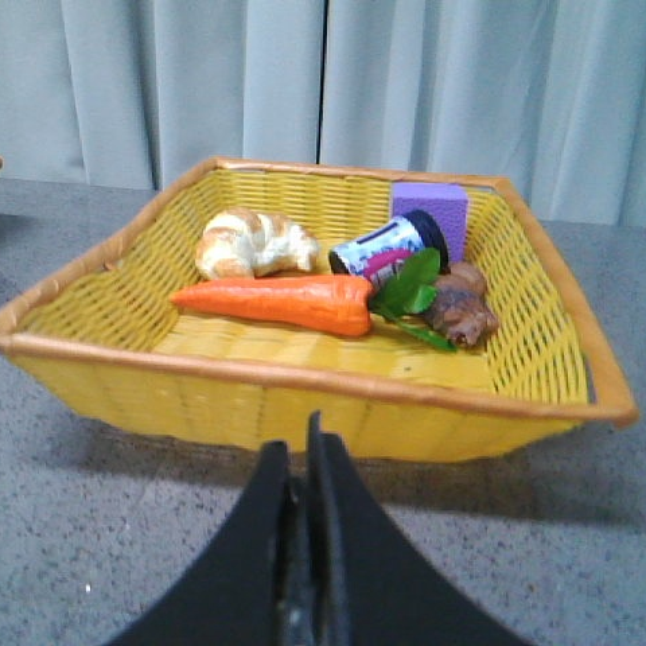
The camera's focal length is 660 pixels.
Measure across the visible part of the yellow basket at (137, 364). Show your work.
Physical size ≈ 29.2 cm
Edges: (32, 288), (601, 330)
Apparent size = √((601 − 32)² + (330 − 288)²) = 571 px
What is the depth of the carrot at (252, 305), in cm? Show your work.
Physical size ≈ 13.3 cm
Edges: (175, 305), (366, 305)
Apparent size = 366 − 175 = 191 px
Distance from the camera = focal length × physical size ÷ apparent size = 660 × 13.3 ÷ 191 = 46.0 cm
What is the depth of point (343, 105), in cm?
72.2
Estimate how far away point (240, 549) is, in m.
0.08
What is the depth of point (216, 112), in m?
0.76
